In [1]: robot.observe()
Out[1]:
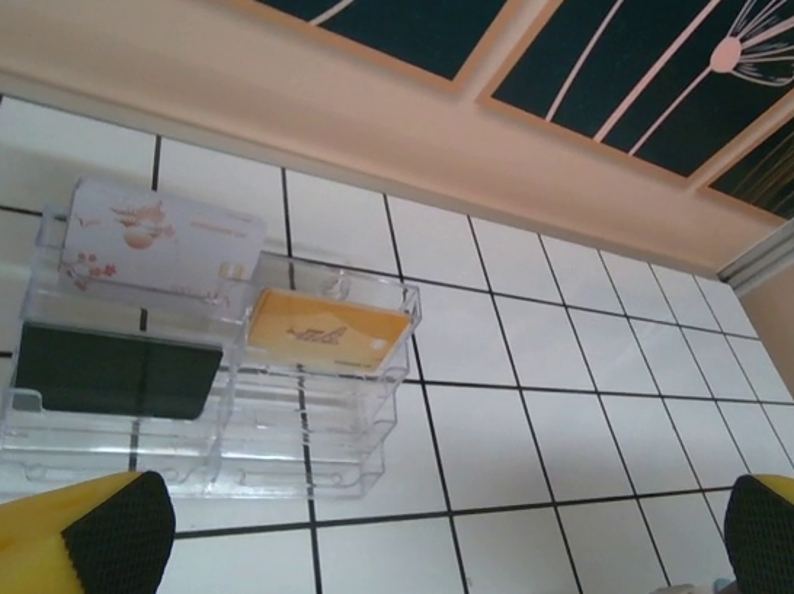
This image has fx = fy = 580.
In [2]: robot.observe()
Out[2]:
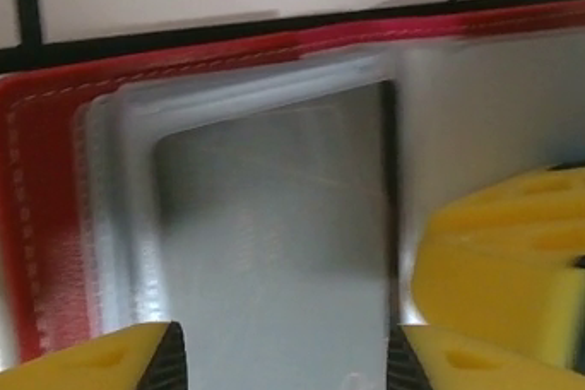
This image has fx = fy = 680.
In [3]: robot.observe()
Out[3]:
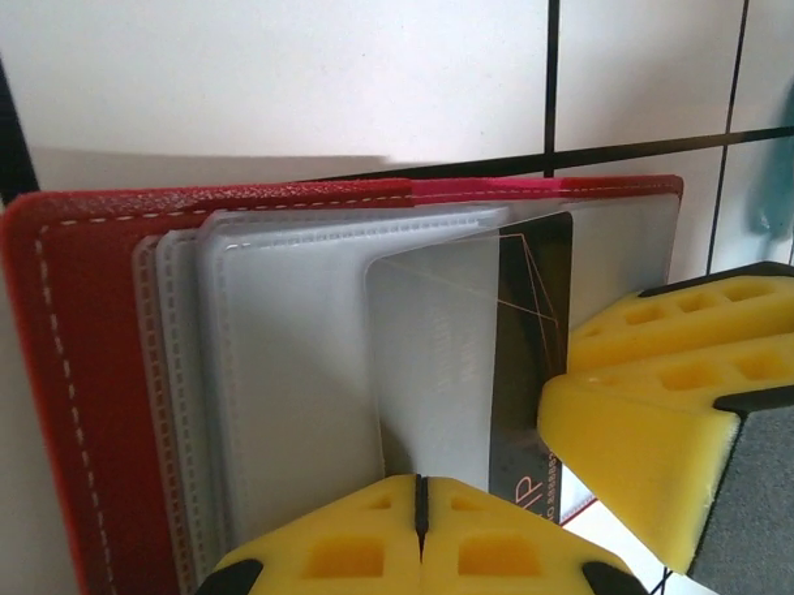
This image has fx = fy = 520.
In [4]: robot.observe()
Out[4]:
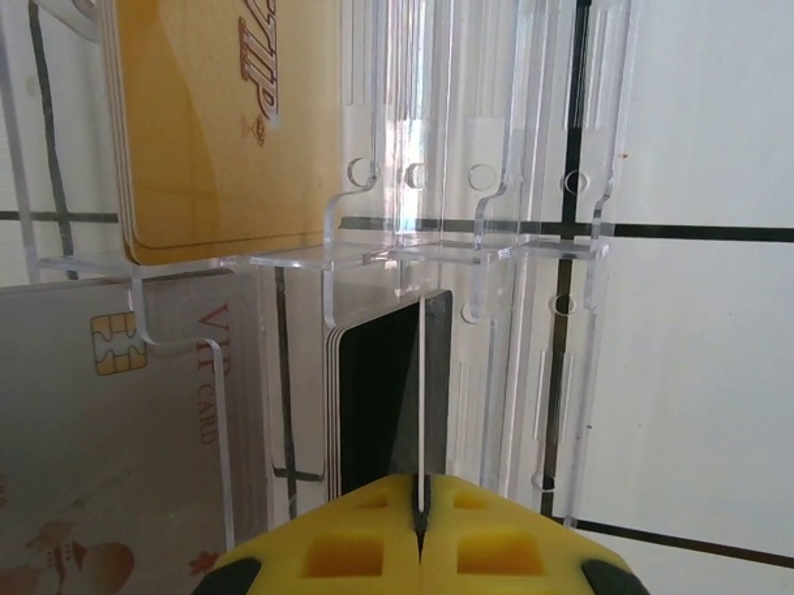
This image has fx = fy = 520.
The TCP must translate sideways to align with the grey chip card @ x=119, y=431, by 6 centimetres to the left.
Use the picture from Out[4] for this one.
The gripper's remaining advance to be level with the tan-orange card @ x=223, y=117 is 3 centimetres.
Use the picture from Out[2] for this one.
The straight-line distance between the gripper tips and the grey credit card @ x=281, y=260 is 3 centimetres.
